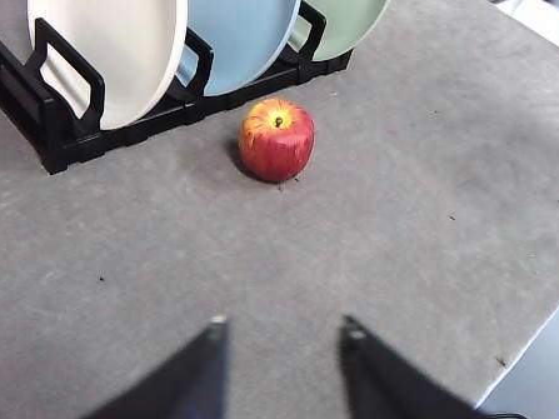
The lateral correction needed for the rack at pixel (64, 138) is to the left.
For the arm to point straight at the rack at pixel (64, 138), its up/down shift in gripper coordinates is 3.2cm down.
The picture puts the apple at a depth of 51.2cm.
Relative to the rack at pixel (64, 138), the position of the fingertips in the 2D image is lower.
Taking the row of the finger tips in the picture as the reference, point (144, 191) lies above it.
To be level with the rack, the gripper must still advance 36.7cm.
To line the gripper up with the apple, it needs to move 0.7cm left.
